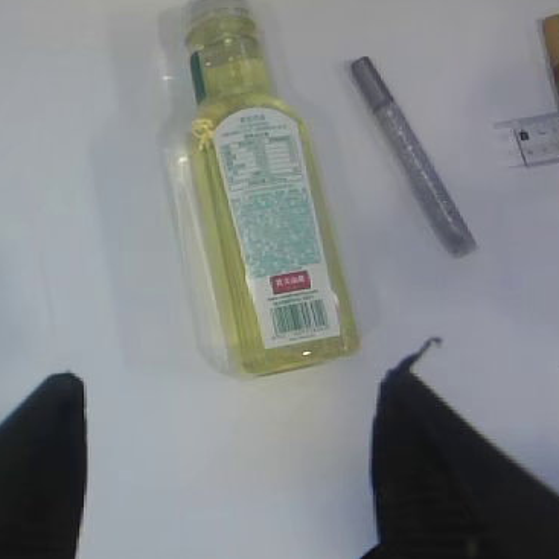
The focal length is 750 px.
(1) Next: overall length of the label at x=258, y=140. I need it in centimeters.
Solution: around 11.6 centimeters
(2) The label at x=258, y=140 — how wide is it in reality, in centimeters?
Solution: around 3.9 centimeters
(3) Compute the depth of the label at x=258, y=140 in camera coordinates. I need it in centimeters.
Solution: around 36.7 centimeters
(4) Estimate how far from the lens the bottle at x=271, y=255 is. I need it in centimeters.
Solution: around 35.2 centimeters
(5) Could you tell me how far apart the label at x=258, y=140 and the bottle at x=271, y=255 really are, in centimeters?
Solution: around 5.8 centimeters
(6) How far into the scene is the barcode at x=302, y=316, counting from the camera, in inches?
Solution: around 13.6 inches
